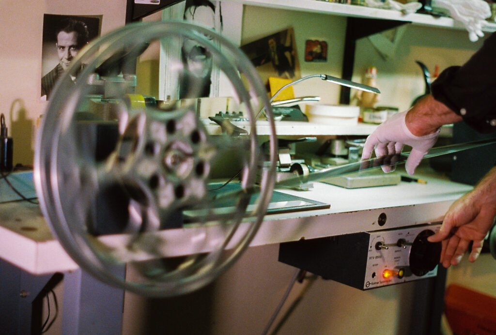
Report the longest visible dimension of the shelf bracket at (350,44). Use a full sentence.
From one end to the other, the shelf bracket at (350,44) is roughly 0.25 m.
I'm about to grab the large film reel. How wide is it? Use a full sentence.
The span of the large film reel from edge to edge is 0.38 m.
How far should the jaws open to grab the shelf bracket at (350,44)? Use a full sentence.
The shelf bracket at (350,44) is roughly 0.03 m across.
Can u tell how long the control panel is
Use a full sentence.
The estimate for the length of the control panel is 0.34 m.
